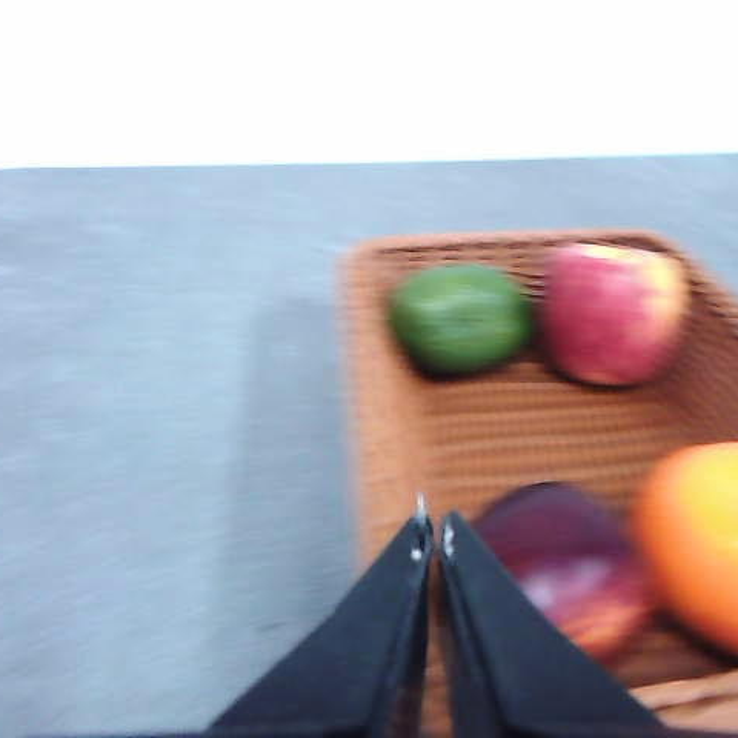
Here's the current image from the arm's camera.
<question>What's the grasp width for the green lime-like fruit? Use inches. Tell me briefly.</question>
<answer>The green lime-like fruit has a width of 2.9 inches.</answer>
<question>narrower than 1 inch, the apple at x=614, y=306?</question>
<answer>No.</answer>
